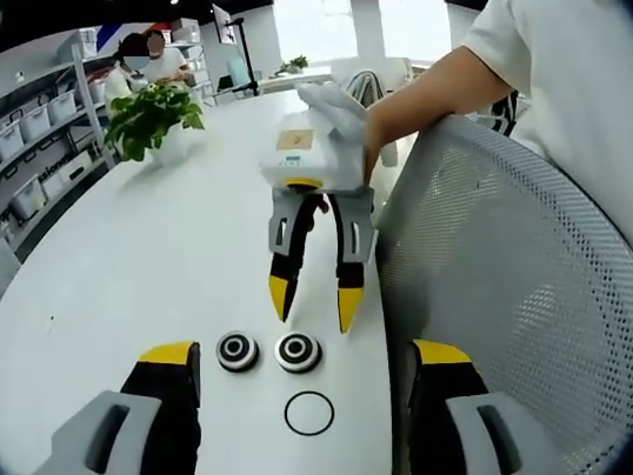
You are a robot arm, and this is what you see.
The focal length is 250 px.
1. Between the surface at (295, 443) and the surface at (240, 392), which is at greater depth?
Options: the surface at (240, 392) | the surface at (295, 443)
the surface at (240, 392)
2. Between the surface at (286, 259) and the surface at (274, 22), which is at greater depth?
Options: the surface at (274, 22) | the surface at (286, 259)
the surface at (274, 22)
3. Between the surface at (300, 214) and the surface at (186, 296), which is at greater depth?
Options: the surface at (186, 296) | the surface at (300, 214)
the surface at (186, 296)
4. In this picture, how far from the camera is the surface at (397, 212)?
Options: 50.9 centimeters | 31.2 centimeters
31.2 centimeters
5. Report the point-to-point distance between the surface at (274, 22) and the surface at (240, 392).
Options: 361.4 centimeters | 219.1 centimeters | 132.9 centimeters | 596.0 centimeters
596.0 centimeters
6. How far is the surface at (186, 296) away from the surface at (300, 214)?
Options: 19.9 centimeters | 10.1 centimeters | 5.1 centimeters
19.9 centimeters
